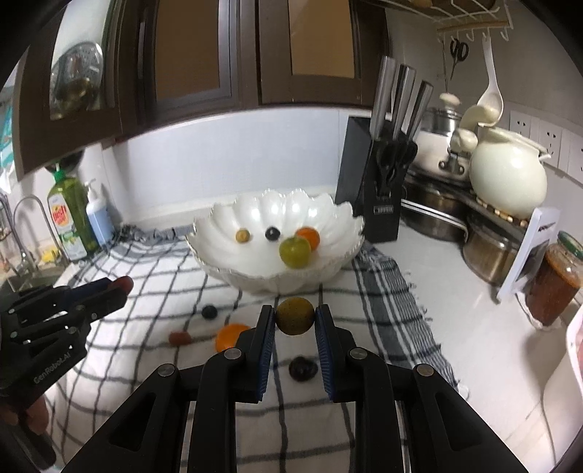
> Which has more distance from the camera: the point at (x=290, y=264) or the point at (x=405, y=349)?
the point at (x=290, y=264)
> Which has more distance from the camera: the point at (x=439, y=86) or the point at (x=333, y=381)?
the point at (x=439, y=86)
> Which has more distance from the camera: the point at (x=253, y=64) or the point at (x=285, y=394)?
the point at (x=253, y=64)
> What is the depth value of the point at (x=363, y=203)?
14.7 inches
> How far do you reckon the point at (x=333, y=381) is from the point at (x=285, y=394)?
6.1 inches
> Estimate the distance that separates the point at (x=253, y=64) and the point at (x=290, y=264).
18.9 inches
> Any idea how far the point at (x=439, y=86) is from the point at (x=405, y=349)?
25.0 inches
